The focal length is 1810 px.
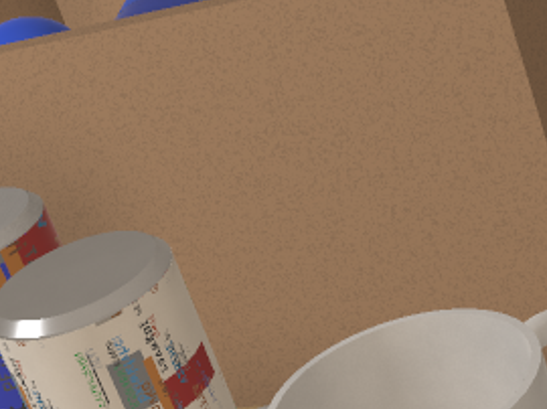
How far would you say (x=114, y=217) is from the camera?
0.717m

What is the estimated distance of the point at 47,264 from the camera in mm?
620

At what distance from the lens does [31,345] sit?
1.906 feet

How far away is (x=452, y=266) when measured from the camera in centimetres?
67.5

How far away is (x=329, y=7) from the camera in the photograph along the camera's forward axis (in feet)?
2.099

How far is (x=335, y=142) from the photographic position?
0.666 m

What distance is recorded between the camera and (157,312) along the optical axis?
1.924 ft

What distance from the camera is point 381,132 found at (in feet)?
2.156

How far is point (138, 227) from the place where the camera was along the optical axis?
71.6 centimetres
